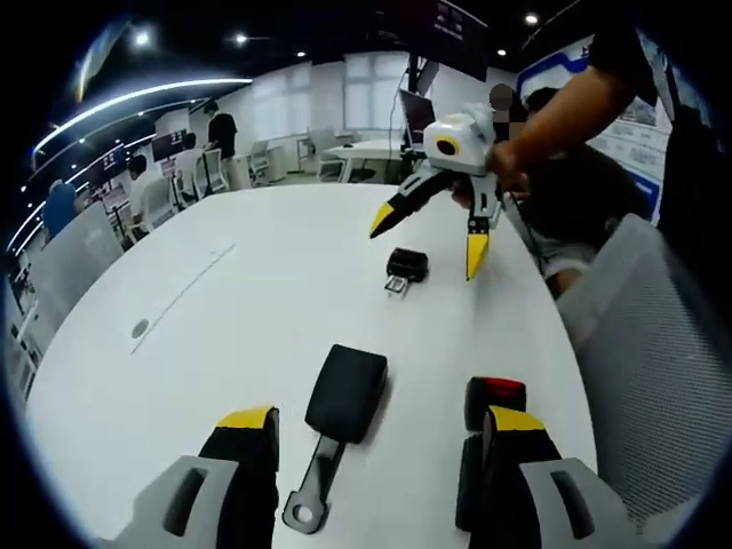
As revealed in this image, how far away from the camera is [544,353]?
0.215 m

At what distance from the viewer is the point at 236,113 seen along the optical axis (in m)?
3.390

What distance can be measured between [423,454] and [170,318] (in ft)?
1.172

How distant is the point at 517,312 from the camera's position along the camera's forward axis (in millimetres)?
266

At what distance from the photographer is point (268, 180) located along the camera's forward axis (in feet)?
11.742

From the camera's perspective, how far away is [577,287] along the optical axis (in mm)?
252

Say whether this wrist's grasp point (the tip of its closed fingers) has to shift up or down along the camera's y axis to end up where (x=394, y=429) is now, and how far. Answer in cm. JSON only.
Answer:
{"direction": "down", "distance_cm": 4.9}

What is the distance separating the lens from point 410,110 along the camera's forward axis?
2.146ft

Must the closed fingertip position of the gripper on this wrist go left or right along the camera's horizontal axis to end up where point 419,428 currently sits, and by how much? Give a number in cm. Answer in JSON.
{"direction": "right", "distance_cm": 2.9}

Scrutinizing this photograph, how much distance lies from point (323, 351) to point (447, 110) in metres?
4.047

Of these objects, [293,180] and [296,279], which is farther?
[293,180]

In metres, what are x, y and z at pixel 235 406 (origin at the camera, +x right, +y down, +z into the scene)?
(-0.129, 0.104, 0.173)

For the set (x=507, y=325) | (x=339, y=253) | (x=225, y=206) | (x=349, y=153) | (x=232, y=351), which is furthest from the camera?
(x=349, y=153)

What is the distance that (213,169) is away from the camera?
81.67 inches

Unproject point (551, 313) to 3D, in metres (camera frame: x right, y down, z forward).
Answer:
(0.232, 0.029, 0.261)

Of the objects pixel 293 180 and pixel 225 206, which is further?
pixel 293 180

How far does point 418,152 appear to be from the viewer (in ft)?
2.327

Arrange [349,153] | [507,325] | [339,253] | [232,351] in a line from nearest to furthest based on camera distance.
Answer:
1. [232,351]
2. [507,325]
3. [339,253]
4. [349,153]

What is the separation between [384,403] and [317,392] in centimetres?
5.7

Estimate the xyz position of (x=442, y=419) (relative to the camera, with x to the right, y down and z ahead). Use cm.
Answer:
(5.3, 10.4, 17.3)

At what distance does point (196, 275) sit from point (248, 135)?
5.193 meters

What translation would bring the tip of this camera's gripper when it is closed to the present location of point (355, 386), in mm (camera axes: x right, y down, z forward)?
(-20, 12, 55)

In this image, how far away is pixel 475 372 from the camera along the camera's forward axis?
206 mm

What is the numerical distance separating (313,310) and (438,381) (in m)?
0.157

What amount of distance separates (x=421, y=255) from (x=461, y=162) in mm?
132

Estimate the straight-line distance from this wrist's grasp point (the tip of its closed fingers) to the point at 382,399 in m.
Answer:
0.080

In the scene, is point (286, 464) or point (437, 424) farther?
point (437, 424)
